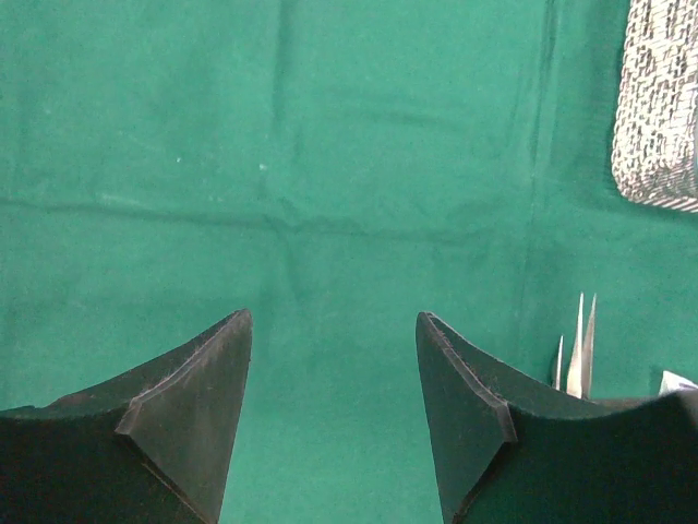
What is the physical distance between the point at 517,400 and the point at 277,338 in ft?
0.620

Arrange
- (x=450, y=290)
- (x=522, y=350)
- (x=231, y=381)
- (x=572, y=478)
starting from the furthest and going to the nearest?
(x=522, y=350) → (x=450, y=290) → (x=231, y=381) → (x=572, y=478)

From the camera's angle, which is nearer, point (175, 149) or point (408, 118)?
point (175, 149)

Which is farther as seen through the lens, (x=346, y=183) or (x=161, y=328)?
(x=346, y=183)

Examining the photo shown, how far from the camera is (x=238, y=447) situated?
0.246m

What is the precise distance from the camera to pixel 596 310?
0.316m

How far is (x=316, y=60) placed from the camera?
0.792ft

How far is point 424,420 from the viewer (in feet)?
0.922

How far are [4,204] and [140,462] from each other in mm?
197

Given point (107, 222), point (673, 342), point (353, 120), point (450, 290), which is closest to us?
point (107, 222)

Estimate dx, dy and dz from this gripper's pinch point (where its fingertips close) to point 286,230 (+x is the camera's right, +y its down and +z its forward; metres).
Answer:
(-0.031, -0.040, 0.095)

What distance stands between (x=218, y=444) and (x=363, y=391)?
0.533 feet

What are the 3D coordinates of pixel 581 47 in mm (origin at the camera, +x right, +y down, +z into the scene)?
(160, -153, 295)

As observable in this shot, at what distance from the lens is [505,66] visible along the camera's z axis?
0.278 metres

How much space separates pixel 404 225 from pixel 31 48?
0.691 feet

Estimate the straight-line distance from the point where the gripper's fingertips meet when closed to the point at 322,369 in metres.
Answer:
0.117

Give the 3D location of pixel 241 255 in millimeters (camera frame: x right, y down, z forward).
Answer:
(-62, -6, 238)

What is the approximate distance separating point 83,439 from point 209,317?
184 millimetres

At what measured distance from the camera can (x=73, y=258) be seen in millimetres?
214

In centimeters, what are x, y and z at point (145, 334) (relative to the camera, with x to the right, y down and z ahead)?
(-11.1, 3.6, 22.7)

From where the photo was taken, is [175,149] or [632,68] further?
[632,68]

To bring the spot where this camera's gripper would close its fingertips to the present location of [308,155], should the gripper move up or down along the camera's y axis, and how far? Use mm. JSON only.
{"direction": "up", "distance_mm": 83}

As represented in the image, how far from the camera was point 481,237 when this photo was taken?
28.2 centimetres

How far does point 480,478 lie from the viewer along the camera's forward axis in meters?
0.075

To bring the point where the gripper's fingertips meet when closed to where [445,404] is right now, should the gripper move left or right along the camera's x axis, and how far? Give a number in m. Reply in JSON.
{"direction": "right", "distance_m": 0.029}

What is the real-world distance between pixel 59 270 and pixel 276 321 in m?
0.113

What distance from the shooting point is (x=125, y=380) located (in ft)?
0.287
